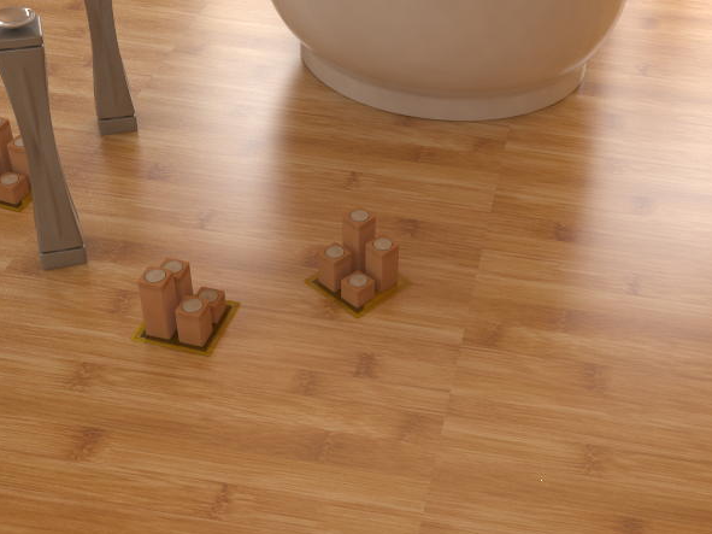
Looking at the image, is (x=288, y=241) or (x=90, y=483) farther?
(x=288, y=241)

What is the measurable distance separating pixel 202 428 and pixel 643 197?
1.04 meters

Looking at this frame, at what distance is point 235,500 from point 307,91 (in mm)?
1166

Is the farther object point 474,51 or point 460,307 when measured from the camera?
point 474,51

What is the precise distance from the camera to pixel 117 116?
231 cm

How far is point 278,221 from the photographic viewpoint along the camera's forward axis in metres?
2.11

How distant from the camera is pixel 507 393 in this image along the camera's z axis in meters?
1.76

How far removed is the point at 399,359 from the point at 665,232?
25.7 inches

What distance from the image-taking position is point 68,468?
1.64 meters

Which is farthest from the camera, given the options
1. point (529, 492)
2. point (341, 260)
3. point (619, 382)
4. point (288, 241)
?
point (288, 241)

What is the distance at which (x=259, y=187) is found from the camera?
2193 mm

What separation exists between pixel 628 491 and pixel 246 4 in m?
1.73

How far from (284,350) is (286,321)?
7 cm

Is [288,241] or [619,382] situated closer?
[619,382]

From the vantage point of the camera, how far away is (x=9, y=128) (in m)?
2.16

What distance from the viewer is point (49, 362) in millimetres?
1813

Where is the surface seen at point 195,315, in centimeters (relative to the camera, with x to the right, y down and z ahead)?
(-26, 8, 179)

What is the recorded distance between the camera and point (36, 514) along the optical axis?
1578 millimetres

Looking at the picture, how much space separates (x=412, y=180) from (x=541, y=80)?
37 cm

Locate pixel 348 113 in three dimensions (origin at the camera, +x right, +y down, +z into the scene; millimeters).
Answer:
(-15, -344, 2414)

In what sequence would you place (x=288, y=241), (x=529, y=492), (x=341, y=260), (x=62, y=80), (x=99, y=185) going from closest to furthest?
(x=529, y=492), (x=341, y=260), (x=288, y=241), (x=99, y=185), (x=62, y=80)

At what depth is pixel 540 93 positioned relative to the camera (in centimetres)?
240

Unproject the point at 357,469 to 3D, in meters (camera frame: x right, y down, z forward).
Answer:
(0.00, 0.31, 1.64)
